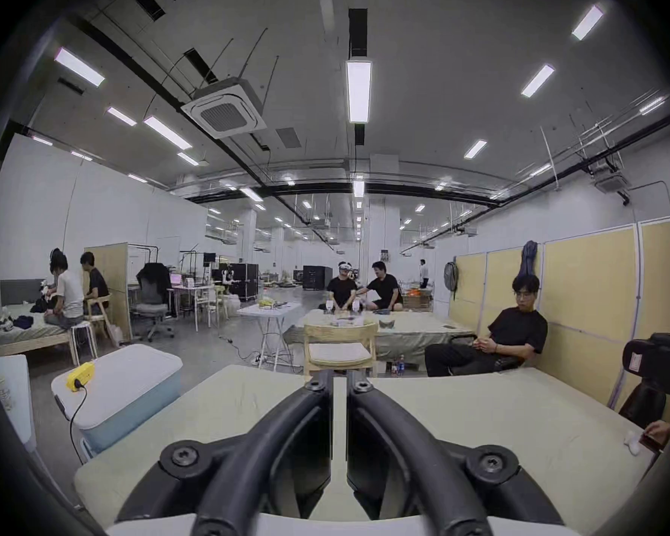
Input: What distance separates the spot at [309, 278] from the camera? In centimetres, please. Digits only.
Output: 814.0
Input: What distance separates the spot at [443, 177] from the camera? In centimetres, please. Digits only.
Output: 682.5
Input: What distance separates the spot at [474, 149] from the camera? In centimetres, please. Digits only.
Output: 513.3
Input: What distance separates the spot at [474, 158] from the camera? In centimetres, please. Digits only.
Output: 568.0
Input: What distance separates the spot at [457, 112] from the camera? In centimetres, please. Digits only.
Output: 387.0
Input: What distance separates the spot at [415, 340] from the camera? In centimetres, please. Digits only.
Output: 195.8
